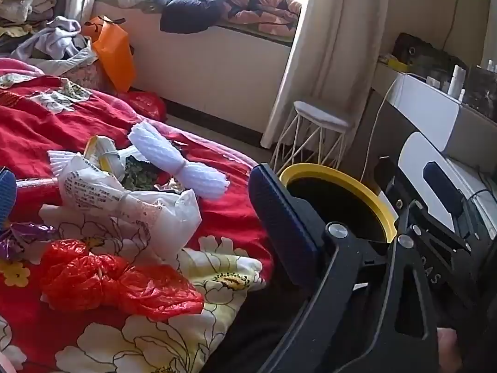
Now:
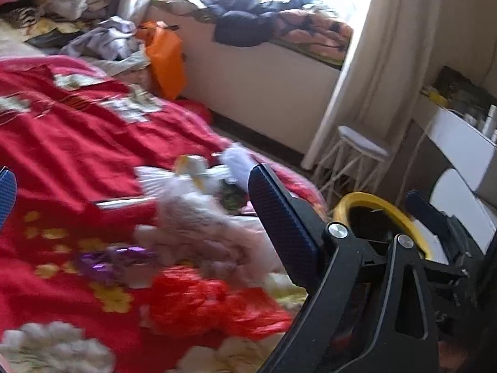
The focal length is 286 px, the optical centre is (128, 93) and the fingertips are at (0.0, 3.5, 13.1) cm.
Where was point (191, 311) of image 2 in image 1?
[74, 284]
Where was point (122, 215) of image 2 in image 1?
[29, 196]
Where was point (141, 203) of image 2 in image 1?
[46, 184]
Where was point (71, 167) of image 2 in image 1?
out of view
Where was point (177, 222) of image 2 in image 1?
[76, 199]
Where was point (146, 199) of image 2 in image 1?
[52, 179]
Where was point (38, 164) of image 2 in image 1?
out of view
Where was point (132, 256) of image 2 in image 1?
[33, 233]
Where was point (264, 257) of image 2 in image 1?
[164, 232]
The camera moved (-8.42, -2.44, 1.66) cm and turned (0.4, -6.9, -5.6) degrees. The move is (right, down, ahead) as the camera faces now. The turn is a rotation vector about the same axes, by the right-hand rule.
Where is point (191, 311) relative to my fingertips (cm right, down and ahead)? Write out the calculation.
Same point in image 1: (74, 284)
Lens distortion: too large to triangulate
Depth: about 17.3 cm
Right of the camera: about 5.1 cm
Down from the camera: about 17.2 cm
Offset = (right, down, depth) - fingertips = (5.1, 17.2, 17.3) - (0.0, 3.5, 13.1) = (5.1, 13.7, 4.2) cm
Between the fingers? no
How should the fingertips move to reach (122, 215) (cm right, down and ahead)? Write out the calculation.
Same point in image 1: (29, 196)
Lens distortion: too large to triangulate
Depth: about 28.6 cm
Right of the camera: about -0.6 cm
Down from the camera: about 13.1 cm
Offset = (right, down, depth) - fingertips = (-0.6, 13.1, 28.6) - (0.0, 3.5, 13.1) = (-0.6, 9.6, 15.5) cm
Between the fingers? no
